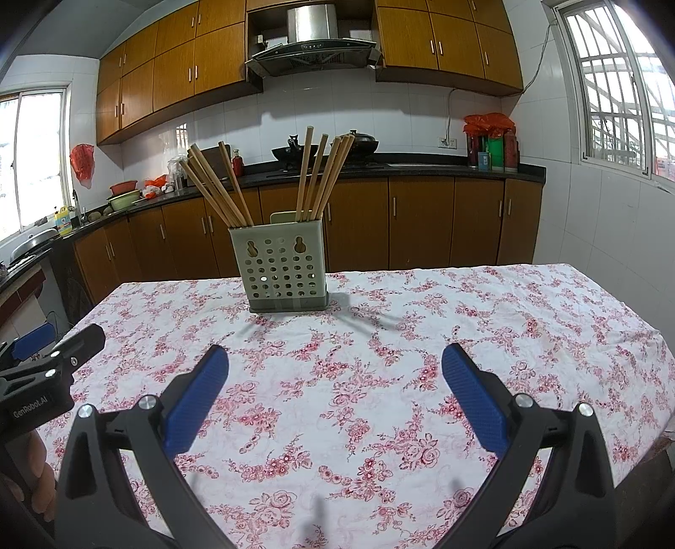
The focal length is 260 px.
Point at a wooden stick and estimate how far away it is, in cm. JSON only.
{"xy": [298, 212], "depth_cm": 32.1}
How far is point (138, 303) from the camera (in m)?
0.436
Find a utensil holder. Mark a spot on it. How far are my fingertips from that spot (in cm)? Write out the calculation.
Where the fingertips would meet: at (337, 347), depth ≈ 12.9 cm
Utensil holder: at (279, 256), depth ≈ 35.6 cm
Ahead = object depth - fingertip depth = 35.6 - 12.9 = 22.7 cm
Right of the fingertips ≈ -7.9 cm
Down from the fingertips ≈ -6.3 cm
Distance = √(ahead² + right² + down²) = √(22.7² + (-7.9)² + (-6.3)²) = 24.8 cm
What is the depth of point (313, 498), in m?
0.147
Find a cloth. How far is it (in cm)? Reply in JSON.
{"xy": [336, 435], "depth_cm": 20.3}
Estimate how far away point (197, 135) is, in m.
1.729
